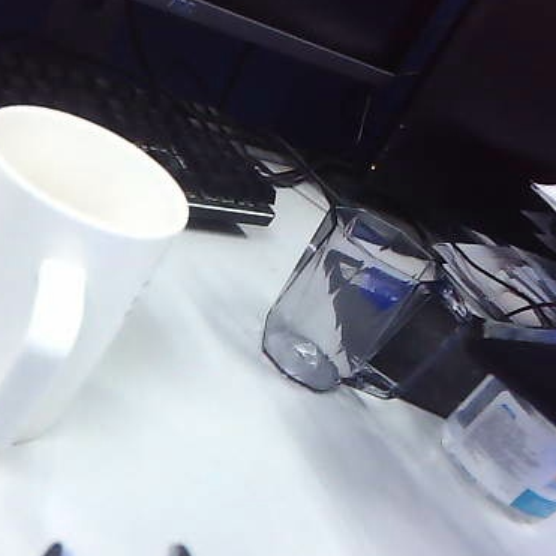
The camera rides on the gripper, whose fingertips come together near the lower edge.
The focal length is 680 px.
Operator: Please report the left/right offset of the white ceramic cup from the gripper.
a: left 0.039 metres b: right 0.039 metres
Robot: a
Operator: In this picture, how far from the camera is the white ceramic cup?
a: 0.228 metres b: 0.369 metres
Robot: a
